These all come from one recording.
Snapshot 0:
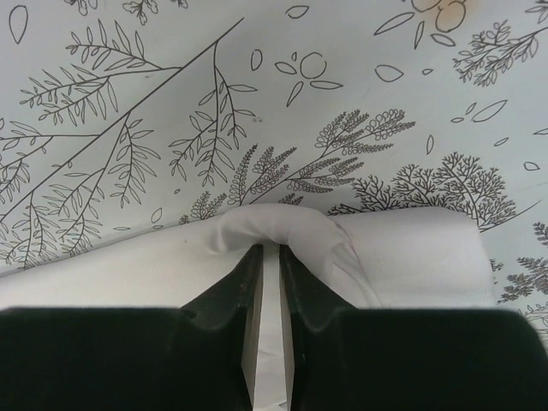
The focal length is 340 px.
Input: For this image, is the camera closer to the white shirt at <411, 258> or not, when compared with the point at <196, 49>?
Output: No
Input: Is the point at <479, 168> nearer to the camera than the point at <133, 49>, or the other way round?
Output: The point at <133, 49>
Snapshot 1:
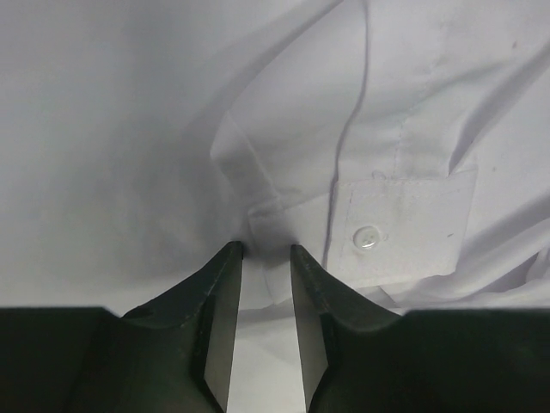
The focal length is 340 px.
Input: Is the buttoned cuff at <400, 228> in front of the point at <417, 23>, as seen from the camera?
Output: No
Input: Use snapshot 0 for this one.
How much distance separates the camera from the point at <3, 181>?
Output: Approx. 130 millimeters
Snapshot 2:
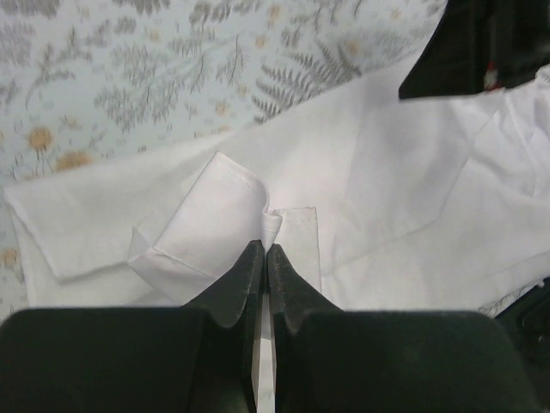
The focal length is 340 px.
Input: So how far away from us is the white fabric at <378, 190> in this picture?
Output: Approx. 360 millimeters
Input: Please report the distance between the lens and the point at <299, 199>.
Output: Approx. 337 millimeters
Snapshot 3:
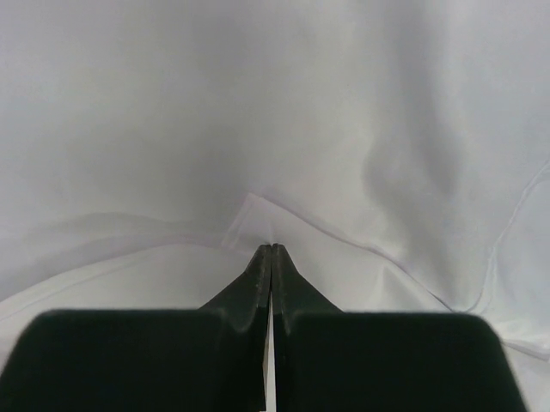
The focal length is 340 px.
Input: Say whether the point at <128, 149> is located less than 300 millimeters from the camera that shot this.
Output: Yes
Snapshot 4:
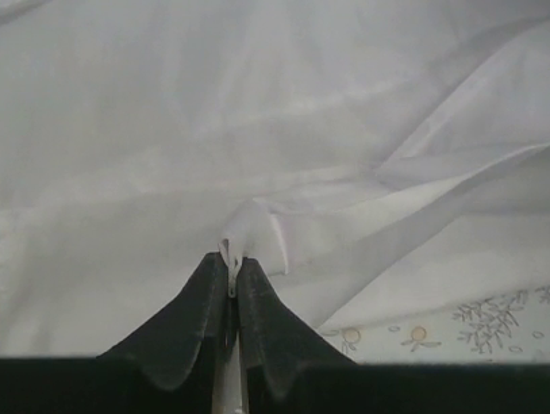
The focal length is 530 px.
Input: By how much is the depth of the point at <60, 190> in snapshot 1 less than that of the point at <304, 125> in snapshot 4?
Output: 183 millimeters
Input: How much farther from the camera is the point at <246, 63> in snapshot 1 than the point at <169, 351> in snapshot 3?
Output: 81 millimeters
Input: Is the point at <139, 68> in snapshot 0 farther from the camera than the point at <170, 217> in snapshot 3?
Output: No
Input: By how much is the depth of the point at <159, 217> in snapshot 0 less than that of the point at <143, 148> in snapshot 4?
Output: 166 millimeters
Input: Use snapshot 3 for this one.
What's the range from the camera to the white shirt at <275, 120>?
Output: Approx. 150 millimeters
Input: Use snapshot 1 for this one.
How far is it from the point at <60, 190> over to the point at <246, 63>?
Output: Approx. 83 millimeters
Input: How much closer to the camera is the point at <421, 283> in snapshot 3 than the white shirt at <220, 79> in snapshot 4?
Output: 108 millimeters
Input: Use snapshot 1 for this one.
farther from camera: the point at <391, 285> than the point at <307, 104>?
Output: Yes
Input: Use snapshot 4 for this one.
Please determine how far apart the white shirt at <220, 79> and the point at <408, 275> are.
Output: Approx. 157 millimeters
